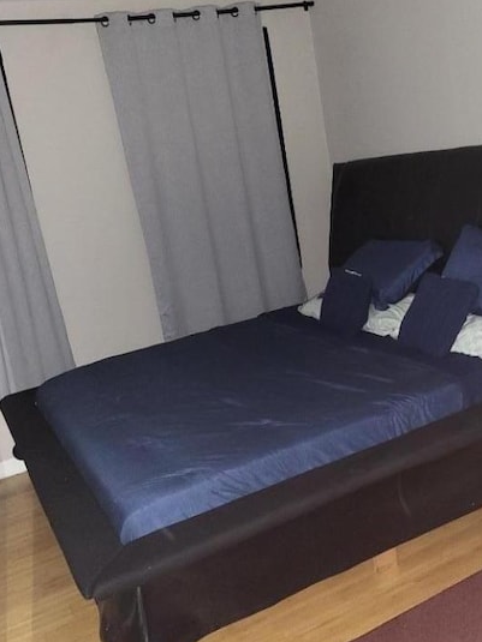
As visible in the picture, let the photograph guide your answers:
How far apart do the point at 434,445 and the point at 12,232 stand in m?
2.51

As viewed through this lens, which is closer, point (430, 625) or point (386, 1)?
point (430, 625)

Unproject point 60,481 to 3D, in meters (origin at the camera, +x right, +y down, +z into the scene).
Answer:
(-0.63, 0.57, 2.73)

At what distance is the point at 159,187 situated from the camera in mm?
4232

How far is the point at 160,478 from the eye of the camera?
2328 millimetres

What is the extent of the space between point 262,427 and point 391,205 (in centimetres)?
179

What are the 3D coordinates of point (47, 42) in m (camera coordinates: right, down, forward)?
(-1.03, -1.49, 4.04)

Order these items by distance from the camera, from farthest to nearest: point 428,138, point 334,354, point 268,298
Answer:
point 268,298, point 428,138, point 334,354

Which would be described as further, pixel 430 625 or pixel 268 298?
pixel 268 298

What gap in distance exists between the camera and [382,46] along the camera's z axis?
3.98 meters

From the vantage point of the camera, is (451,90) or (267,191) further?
(267,191)

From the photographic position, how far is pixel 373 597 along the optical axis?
2.52 meters

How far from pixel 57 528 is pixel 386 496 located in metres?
1.04

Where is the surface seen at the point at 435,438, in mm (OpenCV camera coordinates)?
(641, 387, 2440)

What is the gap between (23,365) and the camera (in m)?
4.04

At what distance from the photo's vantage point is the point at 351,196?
424 centimetres

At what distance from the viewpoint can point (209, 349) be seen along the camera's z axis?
3.60 meters

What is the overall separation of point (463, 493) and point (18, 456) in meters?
1.79

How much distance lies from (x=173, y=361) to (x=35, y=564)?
1.02m

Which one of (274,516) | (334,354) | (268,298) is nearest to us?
(274,516)

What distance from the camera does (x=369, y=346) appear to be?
128 inches

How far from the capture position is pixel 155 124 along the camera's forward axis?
13.7 feet

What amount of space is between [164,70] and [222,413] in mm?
2266
